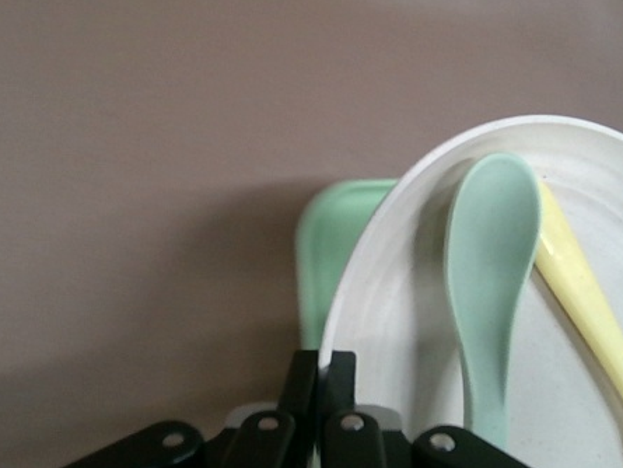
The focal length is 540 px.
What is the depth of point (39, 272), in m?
0.244
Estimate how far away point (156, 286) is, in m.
0.263
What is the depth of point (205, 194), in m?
0.275
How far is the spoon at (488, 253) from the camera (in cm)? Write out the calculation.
Actual size: about 8.9 cm
Edges: (464, 406), (505, 153)
Size in the image = sqrt((505 - 464)^2 + (406 - 153)^2) = 256 px
Distance = focal length * actual size / size in the image = 540 * 8.9 / 256 = 18.8 cm
